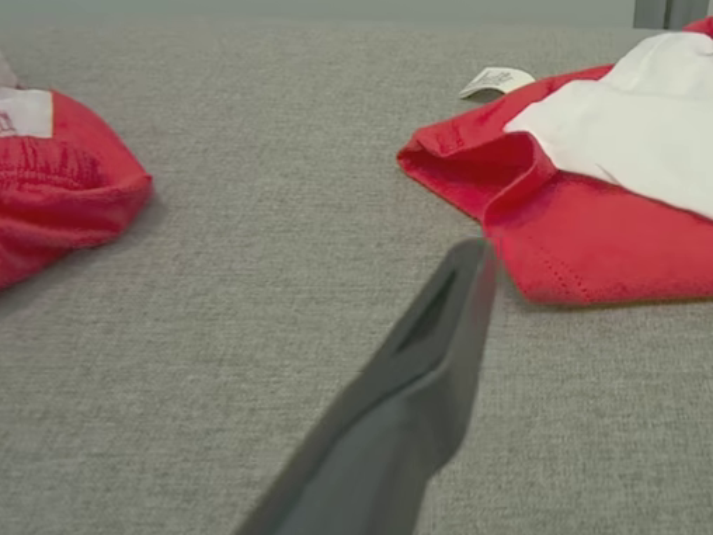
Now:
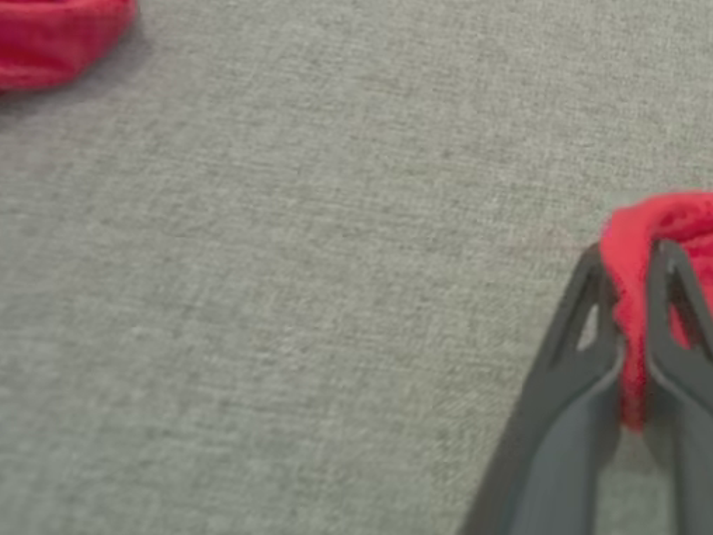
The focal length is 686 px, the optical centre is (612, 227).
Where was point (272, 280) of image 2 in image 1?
[273, 336]
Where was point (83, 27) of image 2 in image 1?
[125, 199]
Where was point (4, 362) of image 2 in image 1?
[107, 408]
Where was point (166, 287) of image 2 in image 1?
[204, 350]
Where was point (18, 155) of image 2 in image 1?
[90, 288]
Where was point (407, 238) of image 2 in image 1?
[358, 298]
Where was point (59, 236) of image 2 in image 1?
[128, 332]
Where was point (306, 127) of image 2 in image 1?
[282, 242]
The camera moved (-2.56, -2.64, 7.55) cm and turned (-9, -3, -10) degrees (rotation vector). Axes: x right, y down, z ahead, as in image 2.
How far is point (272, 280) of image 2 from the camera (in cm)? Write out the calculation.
Match in image 1: (273, 336)
Lens distortion: small
Without the rotation = (273, 336) rotated by (9, 3, 10) degrees = (314, 171)
Parallax in y = 171 - 280 = -109 px
Pixels from centre = 171 - 227 = -56 px
Depth = (focal length * move down - pixels from centre * move ahead) / parallax = (686 * (-2.64) - (-56) * 7.55) / (-109) = (-1811.04 - (-422.8)) / (-109) = -1388.24 / (-109) = 12.7 cm
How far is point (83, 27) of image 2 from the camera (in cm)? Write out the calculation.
Match in image 1: (125, 199)
Lens distortion: too large to triangulate
Estimated depth ≈ 14.2 cm
